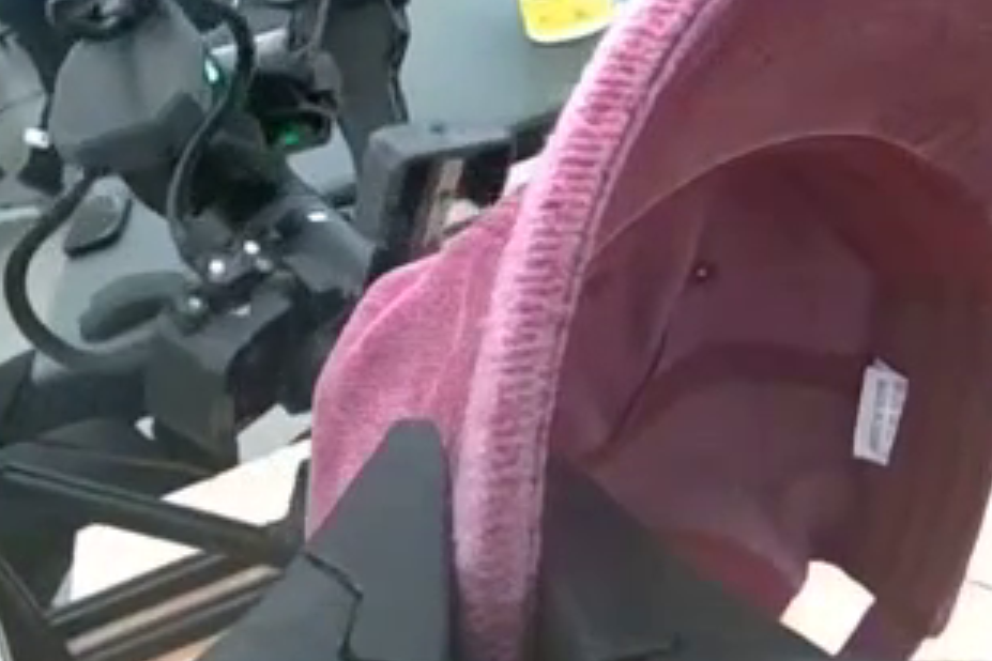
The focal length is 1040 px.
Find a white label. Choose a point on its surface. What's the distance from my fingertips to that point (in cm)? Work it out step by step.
Where the fingertips would meet: at (456, 469), depth ~ 10.9 cm
White label: at (881, 415), depth ~ 16.8 cm
Ahead = object depth - fingertip depth = 16.8 - 10.9 = 5.9 cm
Right of the fingertips ~ 7.5 cm
Down from the fingertips ~ 0.1 cm
Total distance = sqrt(ahead**2 + right**2 + down**2) = sqrt(5.9**2 + 7.5**2 + 0.1**2) = 9.5 cm
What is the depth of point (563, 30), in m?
1.12
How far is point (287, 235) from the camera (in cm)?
41.8
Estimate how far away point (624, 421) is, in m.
0.16
